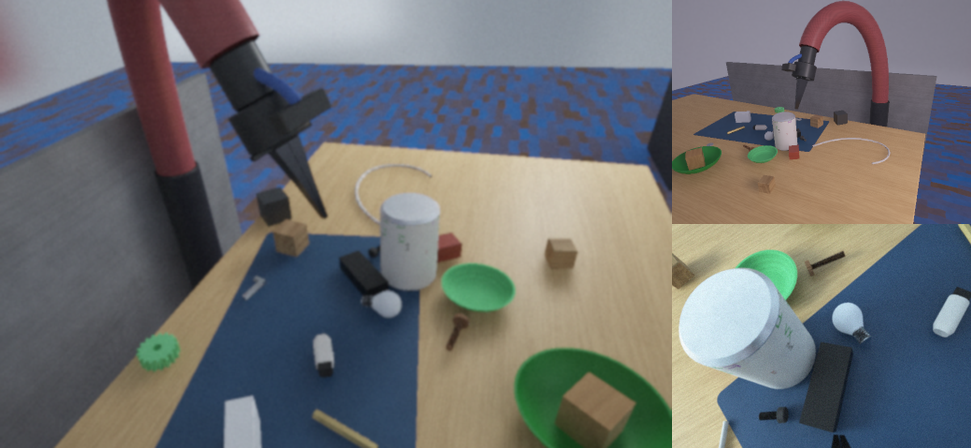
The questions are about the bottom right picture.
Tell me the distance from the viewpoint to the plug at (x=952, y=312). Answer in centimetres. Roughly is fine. About 21 centimetres.
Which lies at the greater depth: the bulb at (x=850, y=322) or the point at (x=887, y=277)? The point at (x=887, y=277).
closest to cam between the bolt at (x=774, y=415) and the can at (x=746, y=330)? The can.
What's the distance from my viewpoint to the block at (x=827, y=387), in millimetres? About 208 millimetres.
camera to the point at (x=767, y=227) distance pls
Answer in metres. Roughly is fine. About 0.33 metres.
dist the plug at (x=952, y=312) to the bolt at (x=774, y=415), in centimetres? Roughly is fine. About 20 centimetres.
